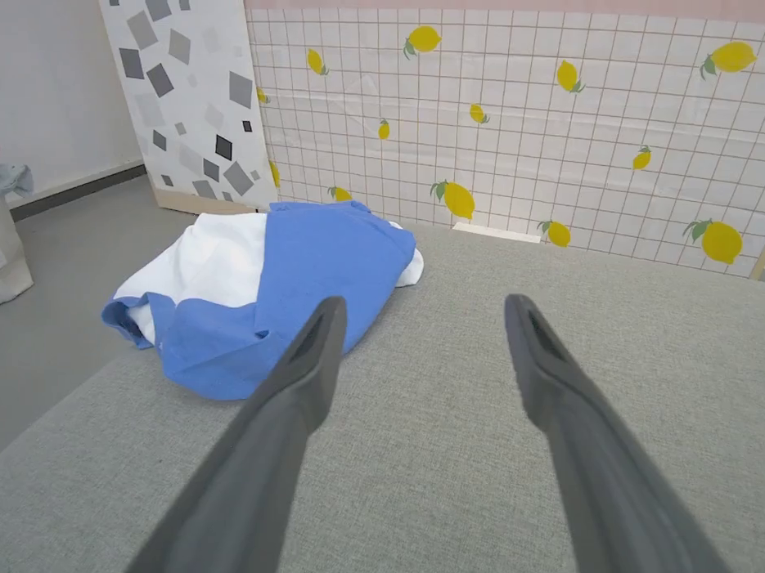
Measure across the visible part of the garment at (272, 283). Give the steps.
True span ≈ 22.4 cm
Edges: (168, 376), (362, 205)
Span in pixels = √((362 − 168)² + (376 − 205)²) = 259 px
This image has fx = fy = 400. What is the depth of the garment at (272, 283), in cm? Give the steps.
Depth = focal length × true span ÷ span in pixels = 400 × 22.4 ÷ 259 = 34.6 cm
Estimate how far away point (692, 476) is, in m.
0.23
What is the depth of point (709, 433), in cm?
25.1
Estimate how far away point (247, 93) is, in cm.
108.9
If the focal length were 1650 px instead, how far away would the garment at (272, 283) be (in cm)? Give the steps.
Depth = focal length × true span ÷ span in pixels = 1650 × 22.4 ÷ 259 = 142.7 cm
